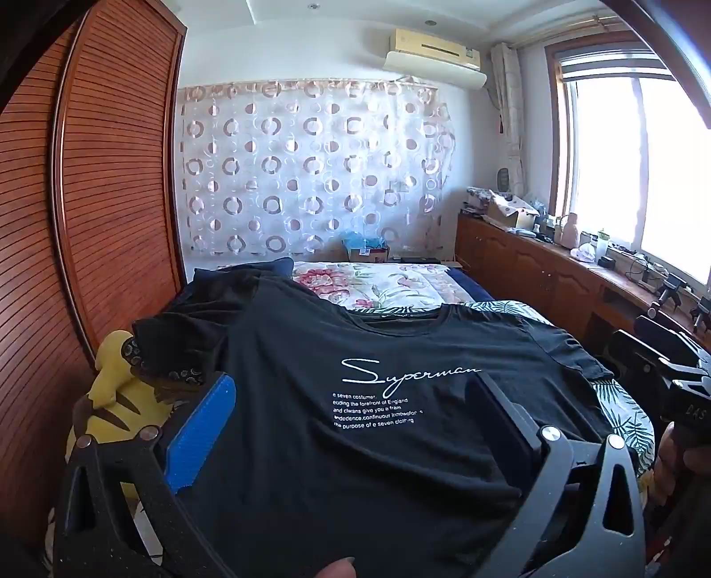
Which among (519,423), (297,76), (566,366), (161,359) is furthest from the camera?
(297,76)

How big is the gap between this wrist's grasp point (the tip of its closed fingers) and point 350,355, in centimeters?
24.0

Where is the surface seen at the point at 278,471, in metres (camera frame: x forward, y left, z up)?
(0.209, 0.065, -0.155)

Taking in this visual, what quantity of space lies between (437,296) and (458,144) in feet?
5.063

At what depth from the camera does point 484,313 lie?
0.478 meters

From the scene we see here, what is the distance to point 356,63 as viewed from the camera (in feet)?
5.024

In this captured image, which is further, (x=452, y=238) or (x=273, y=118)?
(x=452, y=238)

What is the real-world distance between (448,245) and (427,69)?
152.2cm

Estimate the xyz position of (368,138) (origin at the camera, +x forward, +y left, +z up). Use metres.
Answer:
(1.820, -0.144, 1.219)

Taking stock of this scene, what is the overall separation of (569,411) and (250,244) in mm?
2174

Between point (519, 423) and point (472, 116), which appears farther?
point (472, 116)

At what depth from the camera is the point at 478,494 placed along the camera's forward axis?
18.1 centimetres

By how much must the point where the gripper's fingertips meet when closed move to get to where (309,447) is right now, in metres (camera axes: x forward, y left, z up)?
(0.108, 0.038, -0.107)

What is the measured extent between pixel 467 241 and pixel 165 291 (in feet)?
6.946

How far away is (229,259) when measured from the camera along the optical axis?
2.080m

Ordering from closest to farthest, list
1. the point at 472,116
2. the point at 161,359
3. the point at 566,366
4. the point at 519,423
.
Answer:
1. the point at 519,423
2. the point at 161,359
3. the point at 566,366
4. the point at 472,116

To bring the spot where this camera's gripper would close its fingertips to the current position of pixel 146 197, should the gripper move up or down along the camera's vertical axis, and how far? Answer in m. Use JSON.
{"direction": "up", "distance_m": 0.442}

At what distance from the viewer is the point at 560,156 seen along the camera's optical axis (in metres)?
1.314

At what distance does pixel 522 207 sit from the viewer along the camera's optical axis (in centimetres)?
158.6

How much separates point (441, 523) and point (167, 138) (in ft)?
4.767

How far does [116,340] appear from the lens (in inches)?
16.10

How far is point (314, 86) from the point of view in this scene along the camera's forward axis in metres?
1.581

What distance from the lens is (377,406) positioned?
294 mm

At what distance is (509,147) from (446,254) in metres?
1.117

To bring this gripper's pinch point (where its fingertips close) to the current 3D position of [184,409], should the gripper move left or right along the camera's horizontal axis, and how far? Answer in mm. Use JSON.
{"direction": "left", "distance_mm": 57}

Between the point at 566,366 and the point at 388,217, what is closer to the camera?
the point at 566,366

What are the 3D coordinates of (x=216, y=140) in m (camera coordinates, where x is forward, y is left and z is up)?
(1.639, 1.001, 1.198)
